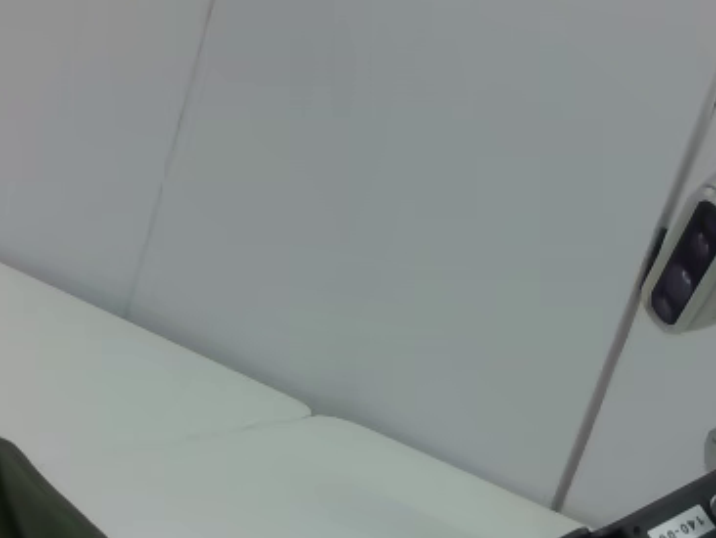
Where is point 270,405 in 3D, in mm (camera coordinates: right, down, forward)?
(-63, 100, 861)

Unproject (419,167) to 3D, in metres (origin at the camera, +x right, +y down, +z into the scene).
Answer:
(0.045, -0.074, 0.881)

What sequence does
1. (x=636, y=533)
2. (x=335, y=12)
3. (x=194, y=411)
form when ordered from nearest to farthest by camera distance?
(x=636, y=533) < (x=194, y=411) < (x=335, y=12)

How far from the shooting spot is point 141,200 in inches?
38.84

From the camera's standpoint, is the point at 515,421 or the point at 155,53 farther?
the point at 155,53

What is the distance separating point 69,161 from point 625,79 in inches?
18.43

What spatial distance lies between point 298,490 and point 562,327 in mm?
244

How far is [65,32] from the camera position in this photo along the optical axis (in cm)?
101.7

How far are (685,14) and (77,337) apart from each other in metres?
0.47

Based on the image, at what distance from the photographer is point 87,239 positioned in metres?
1.01

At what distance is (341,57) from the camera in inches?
35.77

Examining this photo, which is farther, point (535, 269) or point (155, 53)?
point (155, 53)

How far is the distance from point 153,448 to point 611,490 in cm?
32.7

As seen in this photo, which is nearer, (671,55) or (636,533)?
(636,533)

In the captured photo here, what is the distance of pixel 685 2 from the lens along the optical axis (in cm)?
80.2

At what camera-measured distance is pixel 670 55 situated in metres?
0.81

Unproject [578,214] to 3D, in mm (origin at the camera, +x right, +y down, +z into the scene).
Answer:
(149, -37, 831)

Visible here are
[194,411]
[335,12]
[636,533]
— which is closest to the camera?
[636,533]

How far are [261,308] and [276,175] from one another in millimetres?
105

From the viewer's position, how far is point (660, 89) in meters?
0.81

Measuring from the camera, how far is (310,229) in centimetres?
92.1

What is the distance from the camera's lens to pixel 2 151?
1.04 m
